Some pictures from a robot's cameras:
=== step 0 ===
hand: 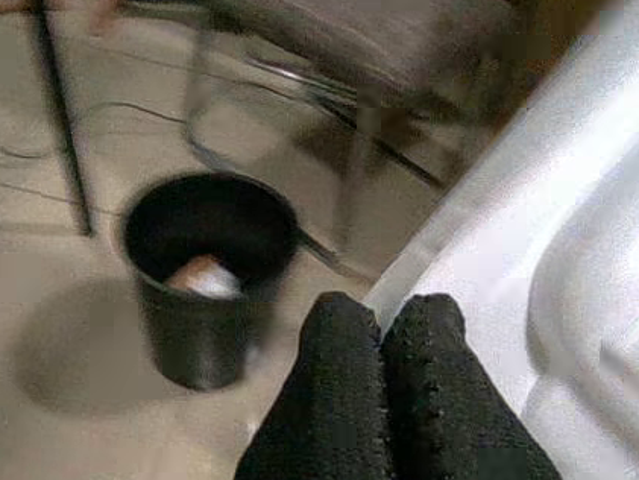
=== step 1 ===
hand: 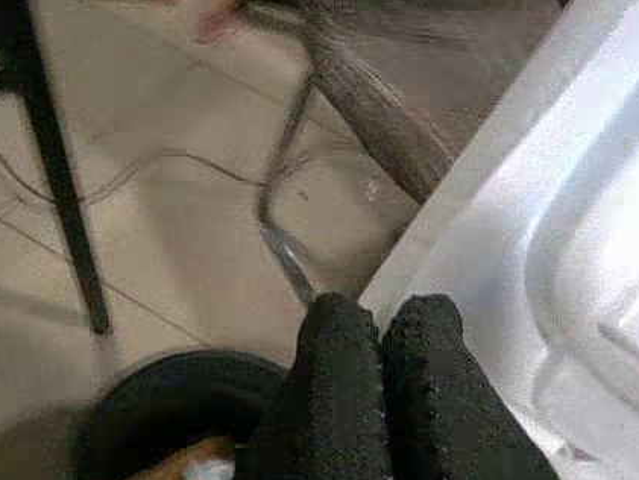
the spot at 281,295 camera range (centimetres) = 95.9
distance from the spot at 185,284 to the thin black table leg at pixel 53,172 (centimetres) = 35.2
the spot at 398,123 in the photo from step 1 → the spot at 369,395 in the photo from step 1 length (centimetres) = 59.4
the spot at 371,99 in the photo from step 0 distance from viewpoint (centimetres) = 91.1
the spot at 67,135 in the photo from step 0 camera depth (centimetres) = 96.8
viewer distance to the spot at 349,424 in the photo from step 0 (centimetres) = 6.2
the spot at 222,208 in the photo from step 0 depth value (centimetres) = 96.4
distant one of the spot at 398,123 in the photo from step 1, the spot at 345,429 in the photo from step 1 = spot at 398,123 in the photo from step 1
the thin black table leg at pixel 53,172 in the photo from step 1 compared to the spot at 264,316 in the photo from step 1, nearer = thin black table leg at pixel 53,172 in the photo from step 1
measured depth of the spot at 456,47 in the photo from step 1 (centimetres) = 73.9
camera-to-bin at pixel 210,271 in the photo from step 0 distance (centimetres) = 98.0
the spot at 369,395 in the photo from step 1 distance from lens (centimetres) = 6.8
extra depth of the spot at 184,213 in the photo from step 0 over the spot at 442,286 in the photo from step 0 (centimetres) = 84.5
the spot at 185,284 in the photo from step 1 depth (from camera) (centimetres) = 94.4
